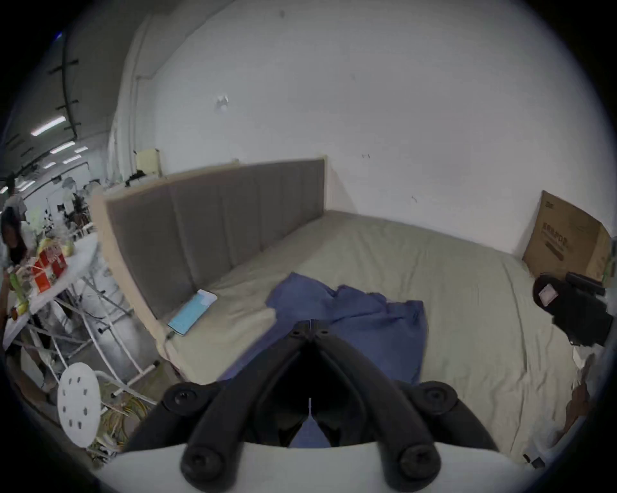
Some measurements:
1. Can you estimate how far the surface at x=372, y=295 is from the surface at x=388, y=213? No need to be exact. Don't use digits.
Seventy-seven centimetres
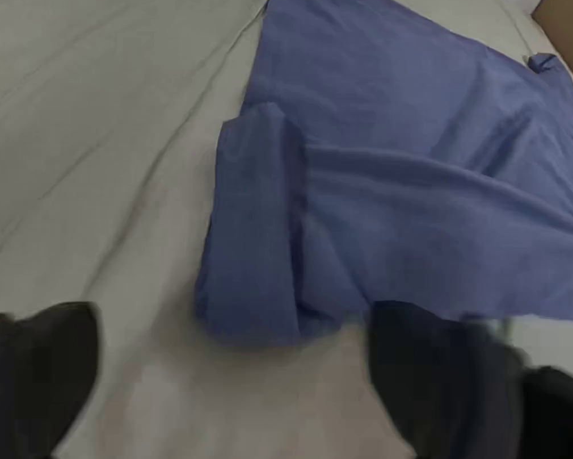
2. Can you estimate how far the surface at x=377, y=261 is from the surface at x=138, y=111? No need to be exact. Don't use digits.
Seventeen centimetres
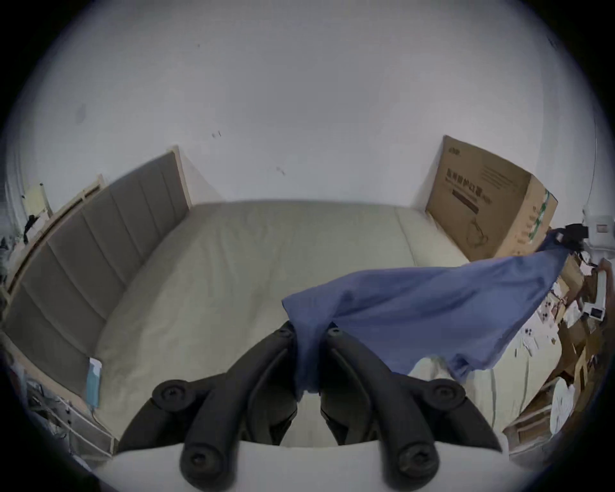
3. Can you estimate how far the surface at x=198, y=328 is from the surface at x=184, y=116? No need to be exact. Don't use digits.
One hundred two centimetres
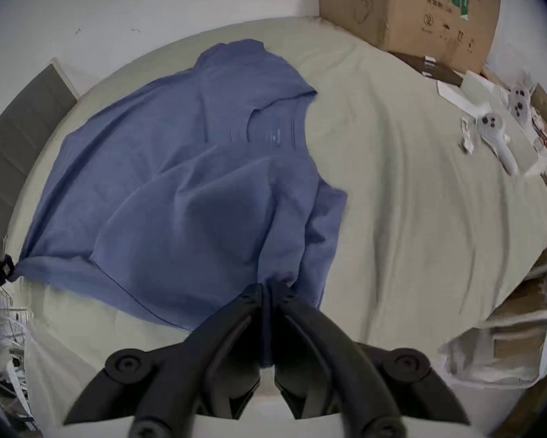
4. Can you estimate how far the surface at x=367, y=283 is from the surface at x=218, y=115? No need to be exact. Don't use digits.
Twenty-seven centimetres
